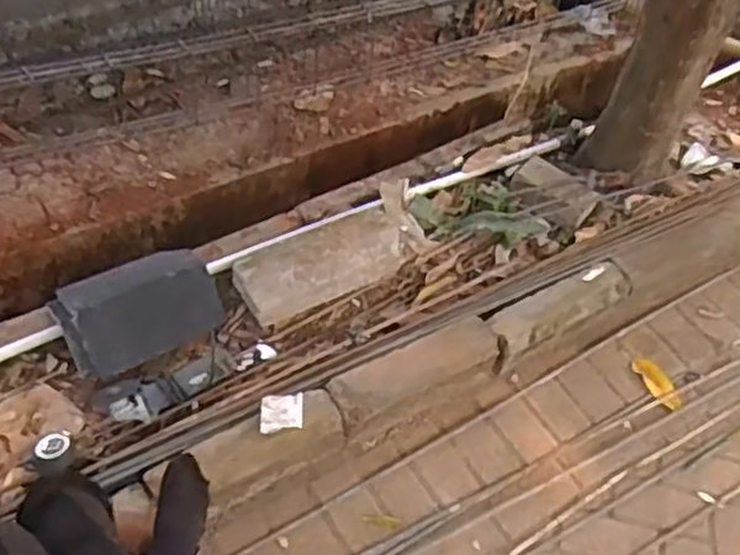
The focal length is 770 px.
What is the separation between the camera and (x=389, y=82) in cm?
251.0

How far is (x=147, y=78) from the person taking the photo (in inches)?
92.00

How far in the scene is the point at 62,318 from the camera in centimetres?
161.8

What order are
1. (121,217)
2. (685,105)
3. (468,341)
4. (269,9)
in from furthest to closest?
(269,9)
(121,217)
(685,105)
(468,341)

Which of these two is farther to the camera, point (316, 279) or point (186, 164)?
point (186, 164)

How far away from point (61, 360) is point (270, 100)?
1057 mm

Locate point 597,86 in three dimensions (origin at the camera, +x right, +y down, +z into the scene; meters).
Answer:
(0.814, -0.682, 2.770)

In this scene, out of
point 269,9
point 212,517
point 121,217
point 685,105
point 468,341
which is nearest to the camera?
point 212,517

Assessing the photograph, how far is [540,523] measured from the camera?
1565 millimetres

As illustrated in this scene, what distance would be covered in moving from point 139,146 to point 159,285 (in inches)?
28.36

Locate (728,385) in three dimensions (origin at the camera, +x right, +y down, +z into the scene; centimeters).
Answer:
(83.7, 25.2, 180.8)

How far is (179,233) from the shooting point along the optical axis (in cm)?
228.5

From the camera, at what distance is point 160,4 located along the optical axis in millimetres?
2371

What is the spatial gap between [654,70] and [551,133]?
14.92 inches

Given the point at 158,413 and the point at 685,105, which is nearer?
the point at 158,413

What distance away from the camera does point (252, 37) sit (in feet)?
7.816

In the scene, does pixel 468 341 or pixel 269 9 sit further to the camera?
pixel 269 9

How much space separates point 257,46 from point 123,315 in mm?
1111

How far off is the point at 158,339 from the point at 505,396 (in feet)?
2.550

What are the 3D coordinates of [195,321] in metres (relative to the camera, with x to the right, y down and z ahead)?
(-0.386, 0.097, 1.710)

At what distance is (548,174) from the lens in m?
1.986

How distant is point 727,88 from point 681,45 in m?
0.878

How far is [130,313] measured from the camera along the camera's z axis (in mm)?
1630
